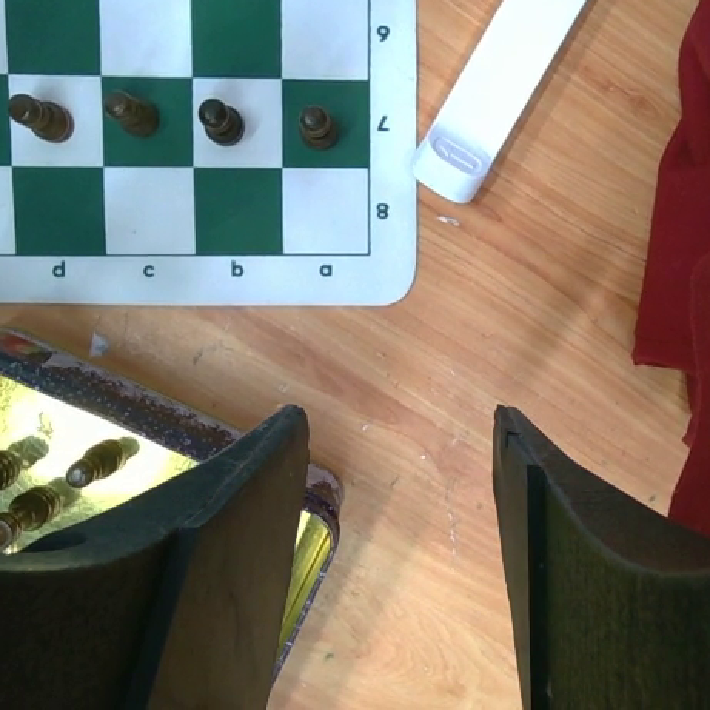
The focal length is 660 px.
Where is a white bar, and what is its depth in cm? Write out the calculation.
Position in the image: (465, 140)
Opposite edges: (473, 54), (534, 90)
Apparent size = √((534 − 473)² + (90 − 54)²) = 71 px
True size ≈ 2.8 cm
Depth = focal length × true size ÷ apparent size = 660 × 2.8 ÷ 71 = 26.0 cm
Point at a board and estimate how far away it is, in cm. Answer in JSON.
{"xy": [111, 217], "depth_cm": 27.7}
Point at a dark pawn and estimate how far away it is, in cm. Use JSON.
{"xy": [221, 117], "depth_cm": 25.4}
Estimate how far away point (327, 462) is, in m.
0.295
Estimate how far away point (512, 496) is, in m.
0.115
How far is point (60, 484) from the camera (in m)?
0.283
